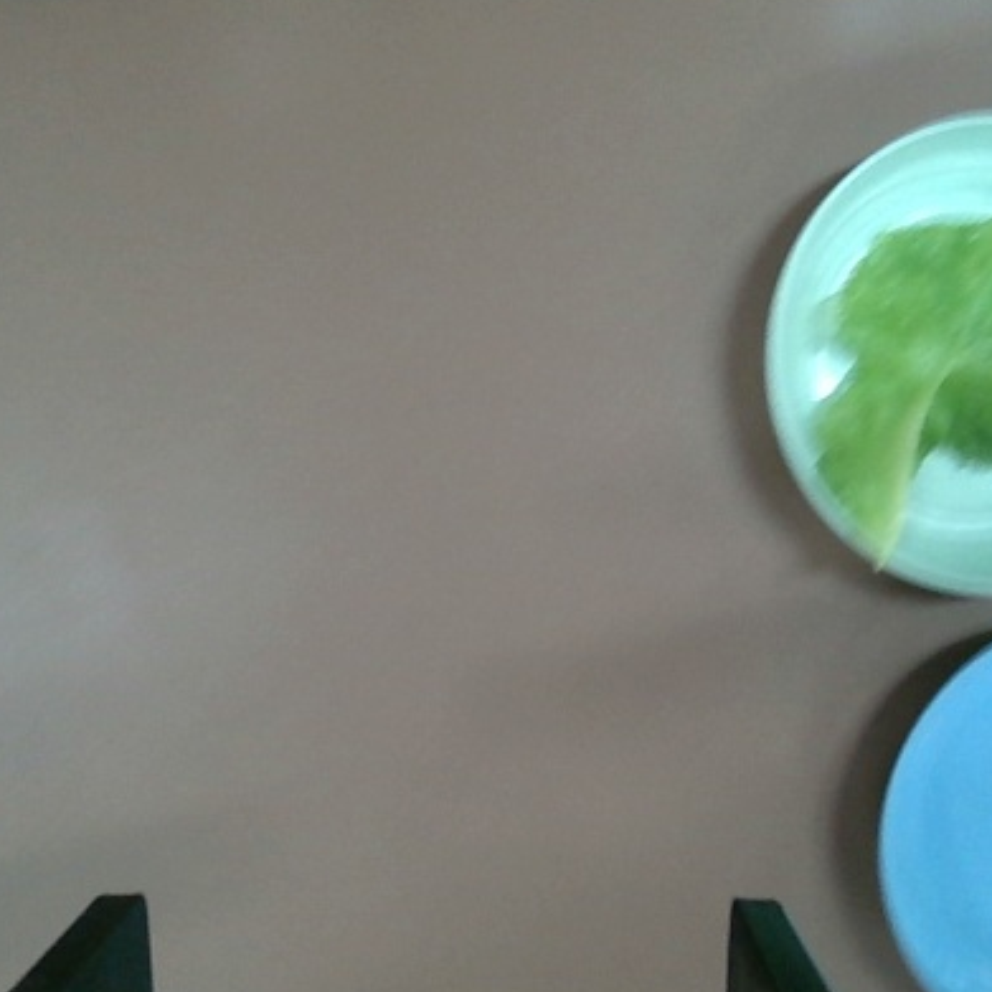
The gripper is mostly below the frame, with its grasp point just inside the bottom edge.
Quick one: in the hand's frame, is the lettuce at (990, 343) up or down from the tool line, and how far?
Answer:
Up: 14.0 cm
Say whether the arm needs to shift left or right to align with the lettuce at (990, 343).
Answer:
Right
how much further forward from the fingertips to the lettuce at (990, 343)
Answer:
26.3 cm
